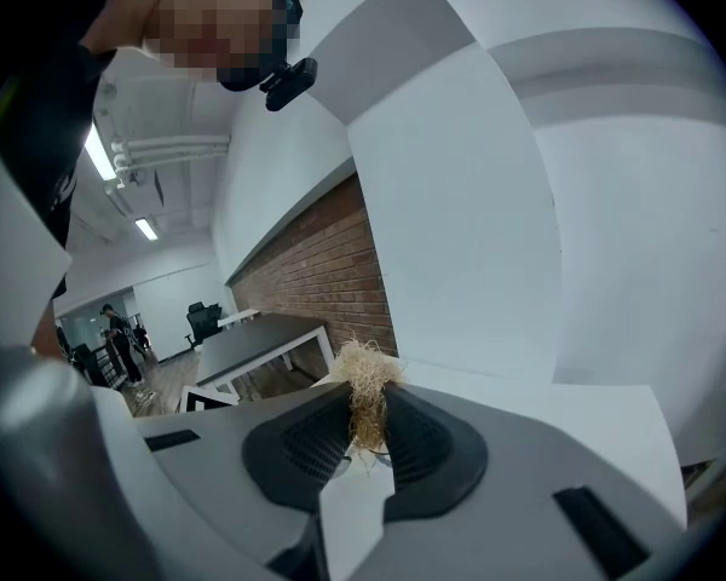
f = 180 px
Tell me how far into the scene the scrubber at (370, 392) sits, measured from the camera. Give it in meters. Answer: approximately 0.096 meters
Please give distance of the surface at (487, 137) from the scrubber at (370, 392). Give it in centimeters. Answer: approximately 40.9 centimeters
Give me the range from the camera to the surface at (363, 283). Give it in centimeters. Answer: approximately 84.3 centimeters
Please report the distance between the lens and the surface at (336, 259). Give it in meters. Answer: approximately 0.915 meters
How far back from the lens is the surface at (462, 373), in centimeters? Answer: approximately 39.2 centimeters
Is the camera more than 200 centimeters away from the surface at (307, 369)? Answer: no
